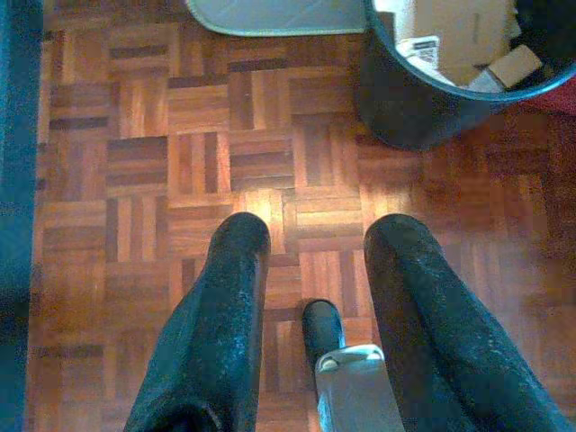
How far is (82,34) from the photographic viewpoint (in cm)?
70.0

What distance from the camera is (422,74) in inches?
16.19

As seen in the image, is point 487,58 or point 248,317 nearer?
point 248,317

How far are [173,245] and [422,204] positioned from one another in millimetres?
452

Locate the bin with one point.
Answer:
[405, 108]

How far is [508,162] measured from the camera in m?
0.651

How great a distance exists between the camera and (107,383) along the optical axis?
0.610 m

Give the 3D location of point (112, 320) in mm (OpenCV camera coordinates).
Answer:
(-311, 183, 626)

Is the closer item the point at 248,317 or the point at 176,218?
the point at 248,317

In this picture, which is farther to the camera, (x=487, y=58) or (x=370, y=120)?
(x=370, y=120)

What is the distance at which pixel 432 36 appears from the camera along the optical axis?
0.494 metres

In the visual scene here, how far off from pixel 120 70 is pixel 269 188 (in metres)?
0.374

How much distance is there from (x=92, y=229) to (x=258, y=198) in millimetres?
307

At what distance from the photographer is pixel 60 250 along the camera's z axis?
0.645m

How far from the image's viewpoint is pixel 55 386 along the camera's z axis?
609 millimetres

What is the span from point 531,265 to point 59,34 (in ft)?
3.215

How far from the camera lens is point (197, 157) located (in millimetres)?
669

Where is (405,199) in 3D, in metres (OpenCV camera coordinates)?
(0.206, -0.030, 0.651)
